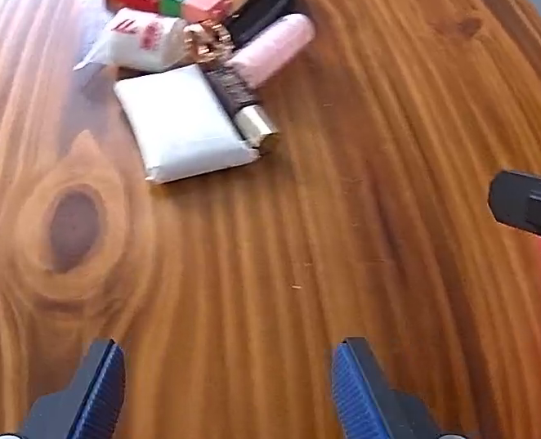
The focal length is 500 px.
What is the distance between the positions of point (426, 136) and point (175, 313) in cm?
20.3

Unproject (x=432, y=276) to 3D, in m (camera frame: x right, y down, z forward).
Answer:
(0.090, 0.031, 0.267)

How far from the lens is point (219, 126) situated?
0.899 feet

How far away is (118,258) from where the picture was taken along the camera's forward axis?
0.24 meters

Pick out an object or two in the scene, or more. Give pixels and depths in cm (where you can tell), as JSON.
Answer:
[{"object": "key ring", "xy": [204, 40]}, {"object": "black comb", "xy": [266, 3], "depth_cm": 35.5}, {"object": "gold-capped tube", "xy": [245, 105], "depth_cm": 28.4}, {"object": "white packet", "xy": [143, 40], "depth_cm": 28.3}, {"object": "pink roller", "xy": [274, 48], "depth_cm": 30.9}]

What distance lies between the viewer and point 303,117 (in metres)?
0.31

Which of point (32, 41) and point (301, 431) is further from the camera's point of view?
point (32, 41)

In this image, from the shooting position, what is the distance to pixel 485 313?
260mm

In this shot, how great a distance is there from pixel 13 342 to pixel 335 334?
0.506 feet

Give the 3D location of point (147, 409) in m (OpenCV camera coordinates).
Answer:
(-0.053, 0.084, 0.205)

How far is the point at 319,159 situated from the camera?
0.30 m

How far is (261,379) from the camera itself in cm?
22.1

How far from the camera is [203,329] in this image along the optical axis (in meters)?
0.23

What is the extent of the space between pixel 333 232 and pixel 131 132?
12.9 cm

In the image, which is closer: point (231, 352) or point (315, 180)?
point (231, 352)

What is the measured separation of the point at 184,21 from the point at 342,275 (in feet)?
0.60

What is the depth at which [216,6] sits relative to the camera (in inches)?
12.43

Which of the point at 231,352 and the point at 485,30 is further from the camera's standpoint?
the point at 485,30
